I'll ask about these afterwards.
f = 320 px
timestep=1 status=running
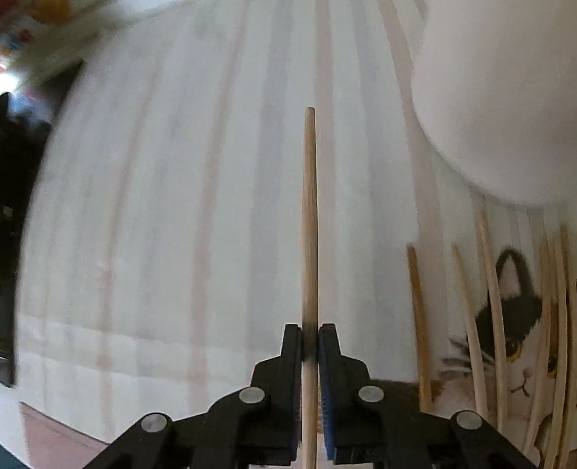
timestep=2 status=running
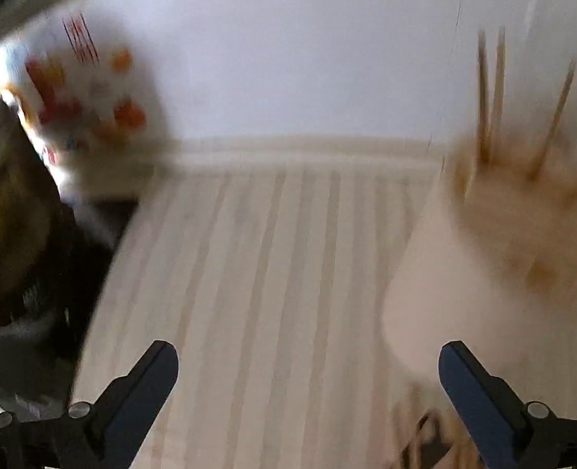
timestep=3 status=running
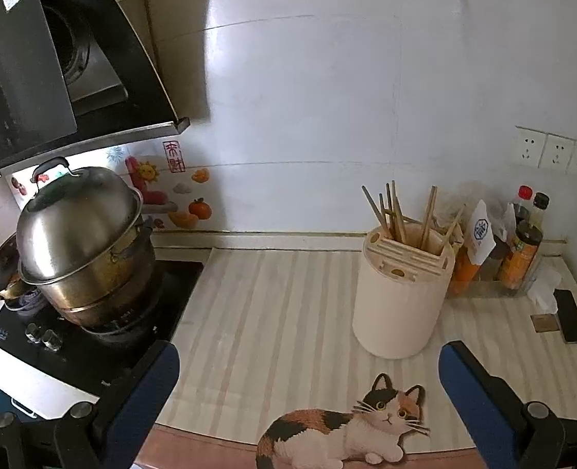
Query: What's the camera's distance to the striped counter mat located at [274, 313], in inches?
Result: 25.9
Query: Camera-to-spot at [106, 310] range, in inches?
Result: 21.3
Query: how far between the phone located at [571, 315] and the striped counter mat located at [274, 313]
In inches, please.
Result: 28.5
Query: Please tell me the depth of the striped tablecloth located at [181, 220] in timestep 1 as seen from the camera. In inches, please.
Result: 8.6
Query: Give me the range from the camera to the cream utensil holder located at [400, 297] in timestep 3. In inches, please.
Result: 17.0
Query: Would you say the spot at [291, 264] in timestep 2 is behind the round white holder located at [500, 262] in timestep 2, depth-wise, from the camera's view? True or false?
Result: True.
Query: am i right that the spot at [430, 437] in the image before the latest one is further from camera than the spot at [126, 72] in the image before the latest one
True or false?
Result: False.
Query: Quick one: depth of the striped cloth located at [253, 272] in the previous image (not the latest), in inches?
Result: 15.1
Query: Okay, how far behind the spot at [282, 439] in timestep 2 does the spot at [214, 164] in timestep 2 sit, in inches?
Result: 8.5
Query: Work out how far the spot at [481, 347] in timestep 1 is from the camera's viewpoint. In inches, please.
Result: 6.3
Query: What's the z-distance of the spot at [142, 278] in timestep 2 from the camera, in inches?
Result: 15.6
